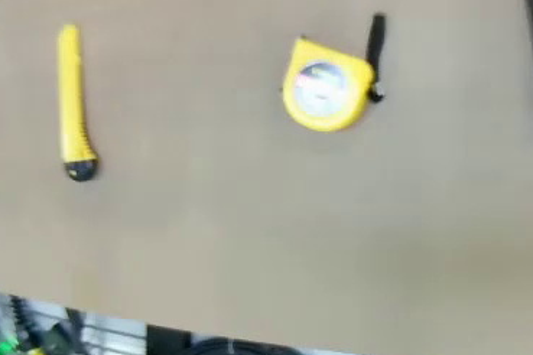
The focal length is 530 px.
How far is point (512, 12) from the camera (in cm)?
33.3
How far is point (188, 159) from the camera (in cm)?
45.2
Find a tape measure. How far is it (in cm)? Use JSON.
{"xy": [328, 87], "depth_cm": 38.1}
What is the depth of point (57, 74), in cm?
48.9
